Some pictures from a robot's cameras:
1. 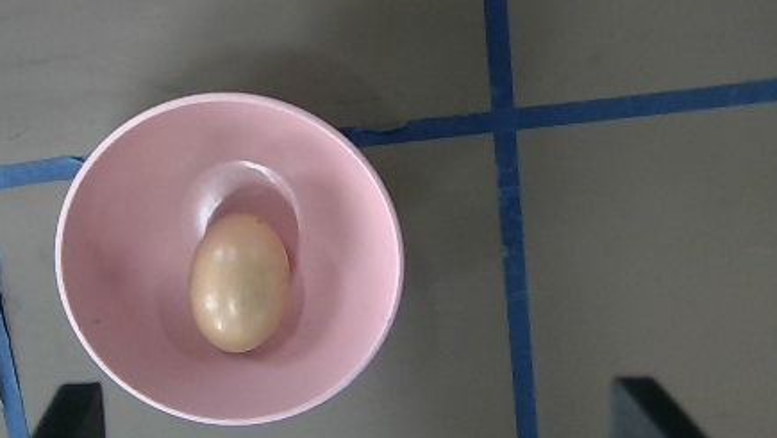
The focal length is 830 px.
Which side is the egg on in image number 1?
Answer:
left
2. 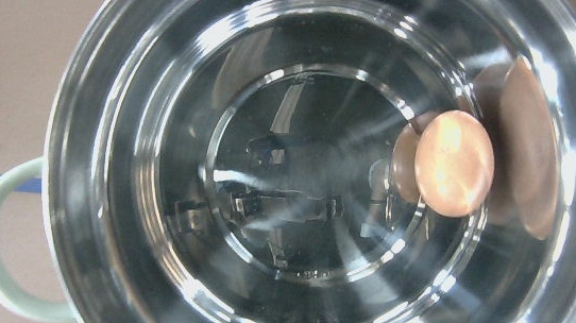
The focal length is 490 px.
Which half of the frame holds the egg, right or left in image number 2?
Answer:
right
